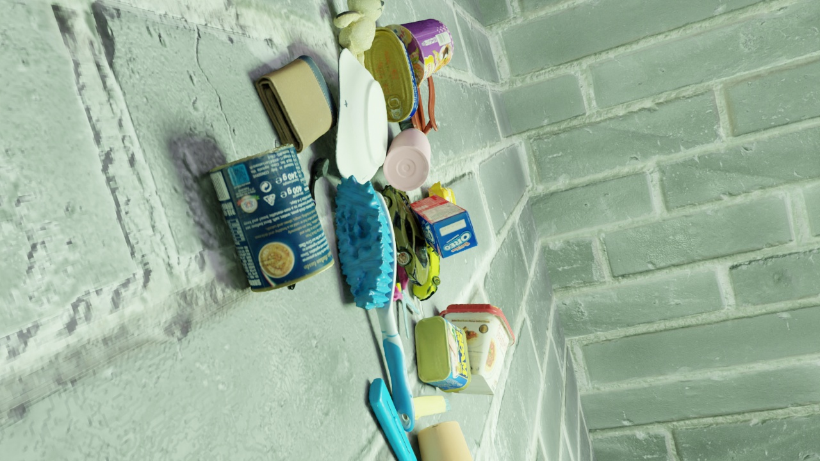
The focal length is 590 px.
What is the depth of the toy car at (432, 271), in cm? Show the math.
Edge pixels: (436, 252), (419, 300)
Physical span parallel to the image plane ~ 7.9 cm
Span in the image = sqrt((436 - 419)**2 + (300 - 252)**2) = 51 px
Distance from the camera = focal length * physical span / span in the image = 590 * 7.9 / 51 = 91.4 cm
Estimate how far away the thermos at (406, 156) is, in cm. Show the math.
Edge pixels: (407, 128), (407, 191)
Physical span parallel to the image plane ~ 9.7 cm
Span in the image = 191 - 128 = 63 px
Distance from the camera = focal length * physical span / span in the image = 590 * 9.7 / 63 = 90.8 cm
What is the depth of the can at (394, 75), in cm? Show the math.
Edge pixels: (375, 29), (412, 115)
Physical span parallel to the image plane ~ 15.0 cm
Span in the image = sqrt((412 - 375)**2 + (115 - 29)**2) = 94 px
Distance from the camera = focal length * physical span / span in the image = 590 * 15.0 / 94 = 94.1 cm
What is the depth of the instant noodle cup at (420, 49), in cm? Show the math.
Edge pixels: (389, 25), (420, 82)
Physical span parallel to the image plane ~ 11.2 cm
Span in the image = sqrt((420 - 389)**2 + (82 - 25)**2) = 65 px
Distance from the camera = focal length * physical span / span in the image = 590 * 11.2 / 65 = 101.7 cm
